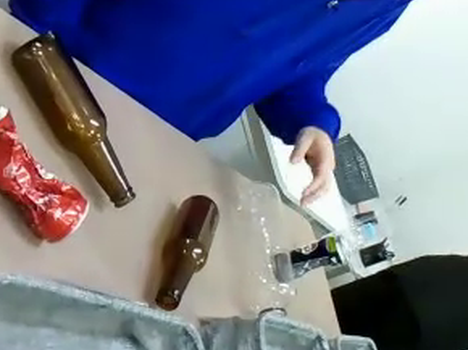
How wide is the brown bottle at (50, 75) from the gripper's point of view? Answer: about 5.0 cm
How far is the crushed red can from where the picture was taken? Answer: about 47.9 cm
